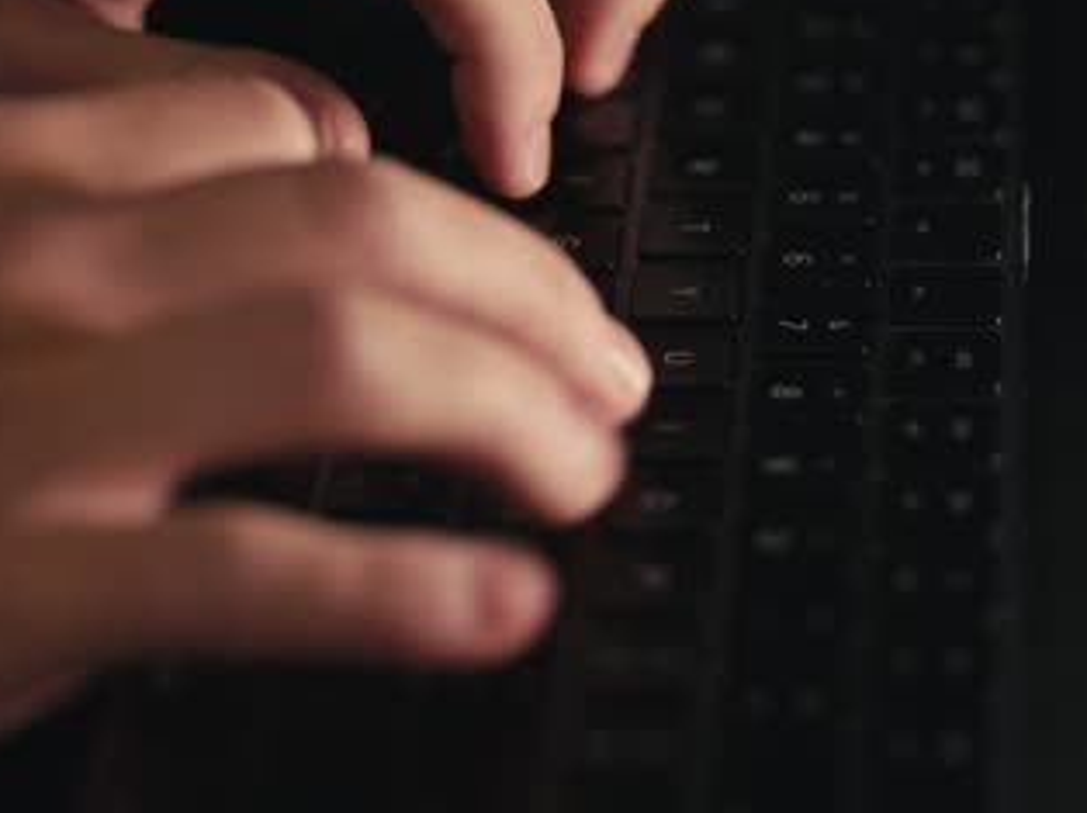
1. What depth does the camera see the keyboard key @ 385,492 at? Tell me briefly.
Looks like 37.0 cm.
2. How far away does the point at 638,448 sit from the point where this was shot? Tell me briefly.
I'd say 37.3 cm.
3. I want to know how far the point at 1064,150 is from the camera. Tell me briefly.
Looks like 44.3 cm.
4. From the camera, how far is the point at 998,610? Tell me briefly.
The point at 998,610 sits about 35.1 cm away.
